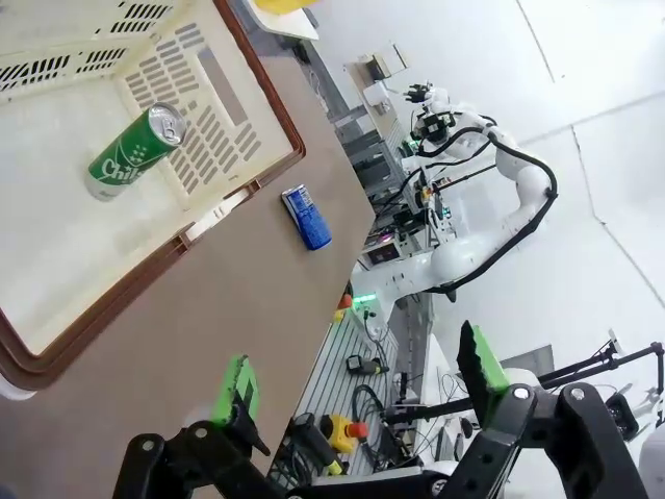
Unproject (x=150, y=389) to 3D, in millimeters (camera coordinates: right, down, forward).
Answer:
(-202, 154, 366)

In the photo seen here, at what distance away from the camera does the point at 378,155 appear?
2.770m

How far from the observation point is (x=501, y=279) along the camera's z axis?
3910 mm

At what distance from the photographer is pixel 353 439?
0.820 metres

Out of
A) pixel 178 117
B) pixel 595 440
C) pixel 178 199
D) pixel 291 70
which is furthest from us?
pixel 291 70

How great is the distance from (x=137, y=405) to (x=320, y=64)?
13.772ft

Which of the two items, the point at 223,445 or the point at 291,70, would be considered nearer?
the point at 223,445

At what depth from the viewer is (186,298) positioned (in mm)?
461

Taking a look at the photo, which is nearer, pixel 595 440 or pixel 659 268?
pixel 595 440

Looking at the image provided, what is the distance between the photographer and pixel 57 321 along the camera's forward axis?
289 millimetres

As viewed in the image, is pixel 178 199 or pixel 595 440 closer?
pixel 595 440

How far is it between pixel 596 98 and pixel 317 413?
13.132 ft

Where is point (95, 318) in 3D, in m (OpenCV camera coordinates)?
(-0.111, 0.032, 0.151)

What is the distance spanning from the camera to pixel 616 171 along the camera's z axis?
3264mm

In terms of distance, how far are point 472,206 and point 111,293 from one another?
3347mm

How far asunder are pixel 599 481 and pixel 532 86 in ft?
13.567

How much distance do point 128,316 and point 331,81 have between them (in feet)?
13.375

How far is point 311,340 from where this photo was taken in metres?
0.689

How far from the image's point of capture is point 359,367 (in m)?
1.036

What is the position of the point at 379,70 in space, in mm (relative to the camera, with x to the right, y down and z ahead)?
(355, -1363, 2645)

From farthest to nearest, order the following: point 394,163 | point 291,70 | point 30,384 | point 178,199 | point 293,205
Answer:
point 394,163 → point 291,70 → point 293,205 → point 178,199 → point 30,384

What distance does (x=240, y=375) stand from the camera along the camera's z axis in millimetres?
125

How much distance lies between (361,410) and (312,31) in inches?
55.79
